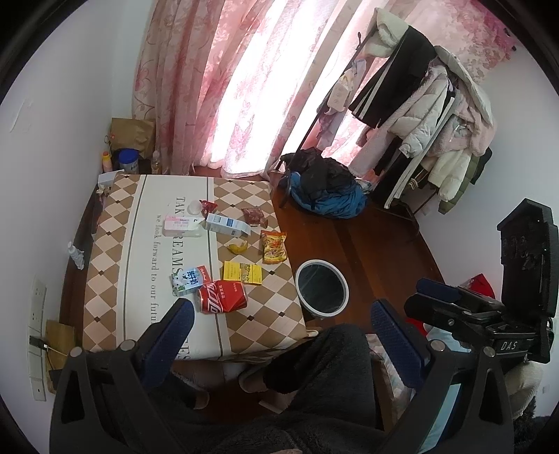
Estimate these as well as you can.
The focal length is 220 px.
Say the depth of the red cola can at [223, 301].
0.446 metres
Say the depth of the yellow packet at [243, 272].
0.540 metres
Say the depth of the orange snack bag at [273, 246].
0.624 metres
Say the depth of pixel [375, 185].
1.411 metres
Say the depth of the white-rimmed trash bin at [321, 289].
0.976 metres
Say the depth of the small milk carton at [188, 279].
0.451 metres
